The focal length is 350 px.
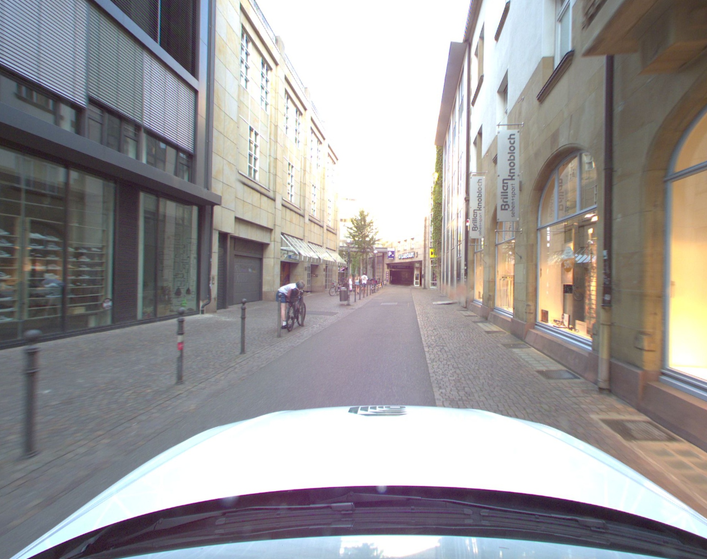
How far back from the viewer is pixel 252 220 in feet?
54.7

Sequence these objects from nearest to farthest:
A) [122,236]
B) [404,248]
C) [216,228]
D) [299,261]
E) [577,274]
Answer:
1. [577,274]
2. [122,236]
3. [216,228]
4. [299,261]
5. [404,248]

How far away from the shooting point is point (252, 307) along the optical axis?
15.5 meters

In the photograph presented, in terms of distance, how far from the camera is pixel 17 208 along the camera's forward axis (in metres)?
13.5

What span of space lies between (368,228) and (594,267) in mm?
33289

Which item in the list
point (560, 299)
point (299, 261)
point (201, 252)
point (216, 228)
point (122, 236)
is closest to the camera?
point (560, 299)

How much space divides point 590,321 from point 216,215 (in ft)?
41.4

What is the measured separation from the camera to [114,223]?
9.12 metres

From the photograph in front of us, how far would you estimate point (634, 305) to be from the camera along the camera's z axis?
384 cm

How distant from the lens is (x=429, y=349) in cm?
700

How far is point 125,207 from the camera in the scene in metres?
9.44

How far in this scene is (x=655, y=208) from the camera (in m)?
3.70

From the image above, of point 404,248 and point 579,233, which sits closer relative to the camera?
point 579,233

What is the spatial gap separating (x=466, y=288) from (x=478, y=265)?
1251 mm

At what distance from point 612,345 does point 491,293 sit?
729cm

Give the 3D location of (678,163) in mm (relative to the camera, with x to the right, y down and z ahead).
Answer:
(3643, -1286, 3686)

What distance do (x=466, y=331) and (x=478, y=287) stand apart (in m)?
6.80

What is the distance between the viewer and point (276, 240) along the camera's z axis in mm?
19393

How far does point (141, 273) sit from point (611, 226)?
1125 cm

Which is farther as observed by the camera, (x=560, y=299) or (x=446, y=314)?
(x=446, y=314)

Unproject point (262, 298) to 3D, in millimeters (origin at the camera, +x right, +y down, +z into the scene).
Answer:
(-4928, 1010, 19348)

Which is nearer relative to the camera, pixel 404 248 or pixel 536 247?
pixel 536 247

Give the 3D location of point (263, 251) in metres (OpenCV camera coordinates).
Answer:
(-4.86, -1.54, 19.33)
